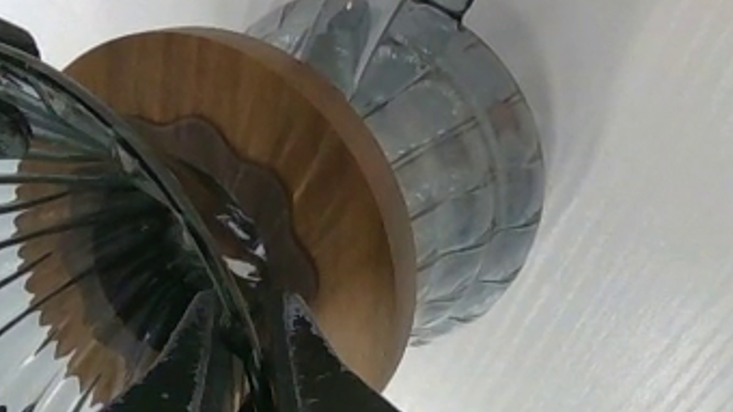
Along the approach axis, how far is the curved handle ahead of the jaws? Measure in centimetres.
=> around 5.9cm
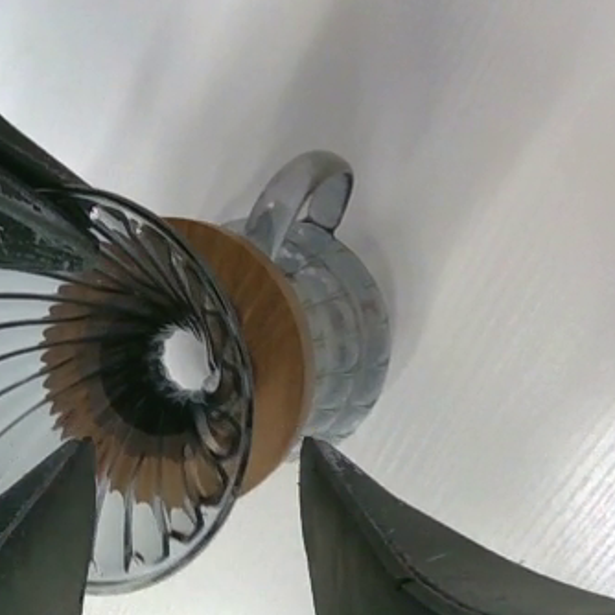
Along the approach axis, how far is the curved handle ahead of the jaws? Measure in centimetres.
=> around 12.6cm
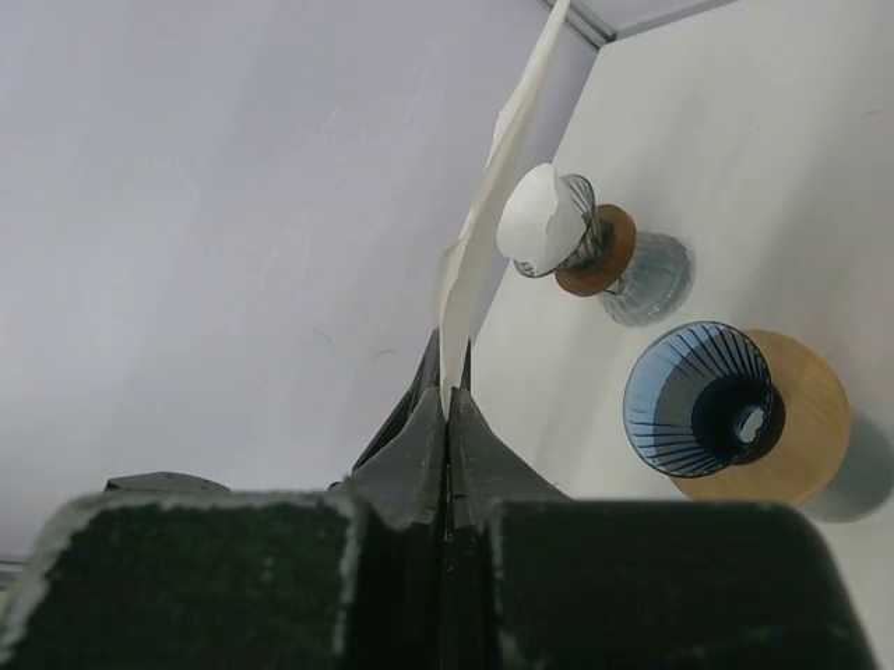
Along the approach axis, how far is the round wooden collar at (799, 466) ahead of the jaws? Measure in centimetres.
=> around 5.5cm
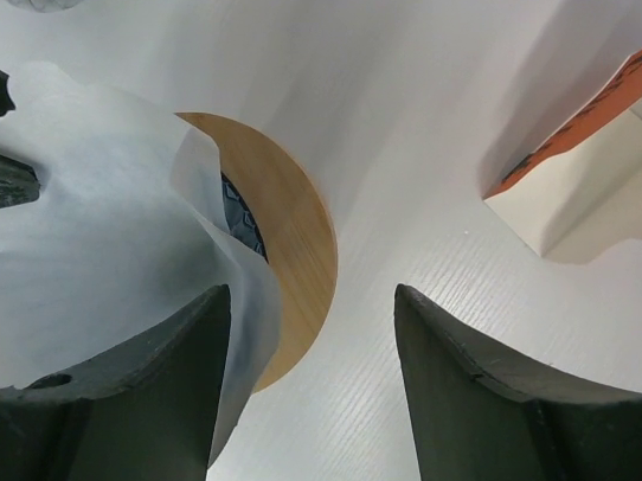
Along the approach axis, how far is the white paper filter ahead of the jaws? Measure in centimetres.
=> around 0.5cm
